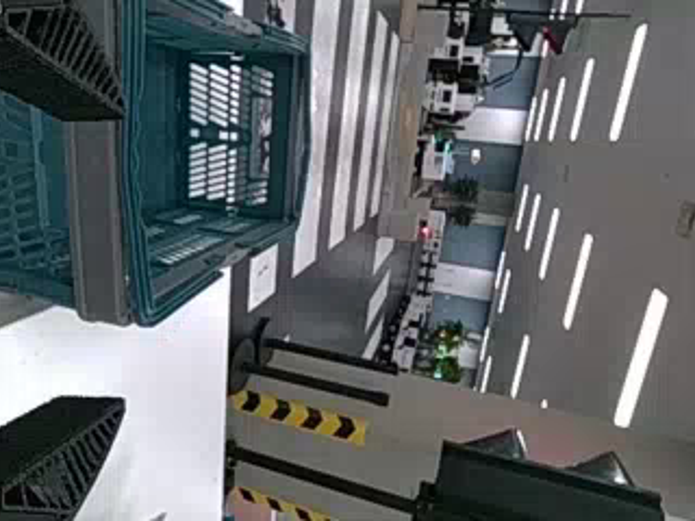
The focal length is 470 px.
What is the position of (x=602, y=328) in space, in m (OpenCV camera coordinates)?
(2.616, 0.709, 5.101)

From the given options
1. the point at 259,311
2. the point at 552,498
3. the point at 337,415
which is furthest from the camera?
the point at 259,311

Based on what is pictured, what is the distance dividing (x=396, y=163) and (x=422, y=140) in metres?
2.344

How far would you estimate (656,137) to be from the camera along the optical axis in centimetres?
459.7

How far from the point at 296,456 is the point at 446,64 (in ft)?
25.648

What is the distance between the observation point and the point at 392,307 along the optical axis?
1046.2cm

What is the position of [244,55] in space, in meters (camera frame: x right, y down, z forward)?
(-0.115, -0.227, 0.510)

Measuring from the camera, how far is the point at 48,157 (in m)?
0.285

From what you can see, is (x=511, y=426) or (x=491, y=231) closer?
(x=511, y=426)

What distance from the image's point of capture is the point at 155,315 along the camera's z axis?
28.1 centimetres

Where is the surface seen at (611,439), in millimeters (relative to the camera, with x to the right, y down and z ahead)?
(1513, 1037, 2855)

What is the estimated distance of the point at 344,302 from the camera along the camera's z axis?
5.507 meters

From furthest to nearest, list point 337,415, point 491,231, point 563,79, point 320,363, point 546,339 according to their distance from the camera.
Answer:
point 491,231
point 563,79
point 546,339
point 320,363
point 337,415

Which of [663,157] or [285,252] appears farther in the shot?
[663,157]

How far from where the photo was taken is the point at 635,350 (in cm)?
417.6

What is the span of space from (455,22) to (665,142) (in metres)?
5.058

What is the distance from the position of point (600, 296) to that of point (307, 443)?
157.60 inches

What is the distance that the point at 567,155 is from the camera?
8.265 meters

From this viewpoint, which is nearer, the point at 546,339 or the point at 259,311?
the point at 259,311

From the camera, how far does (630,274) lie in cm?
460.1

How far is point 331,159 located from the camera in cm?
391.7

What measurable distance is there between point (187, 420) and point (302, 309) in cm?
321.8

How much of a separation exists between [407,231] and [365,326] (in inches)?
66.11
